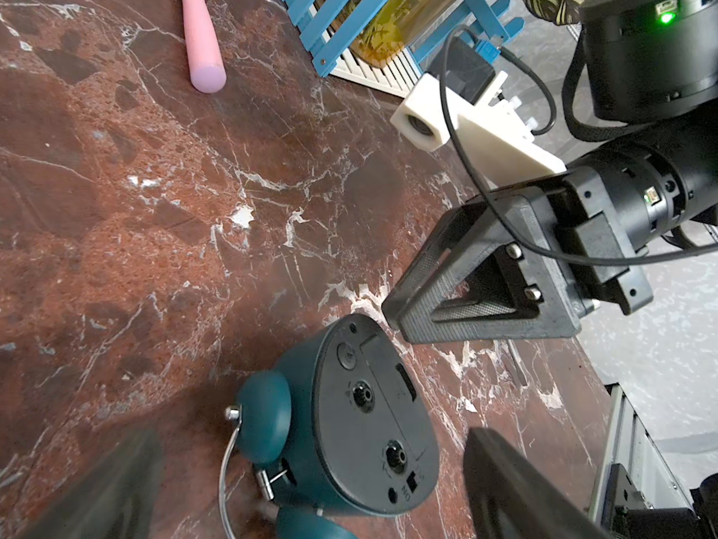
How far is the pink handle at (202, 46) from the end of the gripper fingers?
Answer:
0.27 m
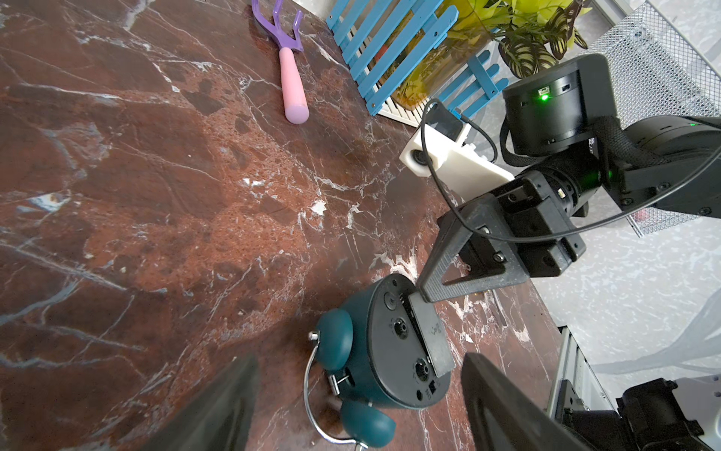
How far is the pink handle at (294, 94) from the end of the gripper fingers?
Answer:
0.26 m
